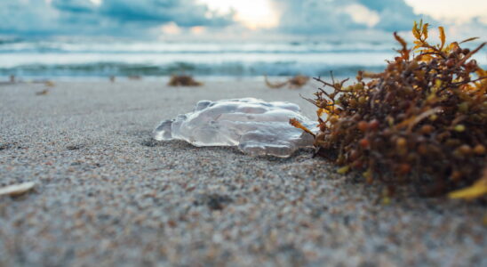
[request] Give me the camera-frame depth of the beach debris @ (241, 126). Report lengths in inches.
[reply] Relative to the camera, the beach debris @ (241, 126) sits at a depth of 23.6 inches.
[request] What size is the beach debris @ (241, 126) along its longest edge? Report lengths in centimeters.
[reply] Measured end to end, the beach debris @ (241, 126) is approximately 20.2 centimeters.
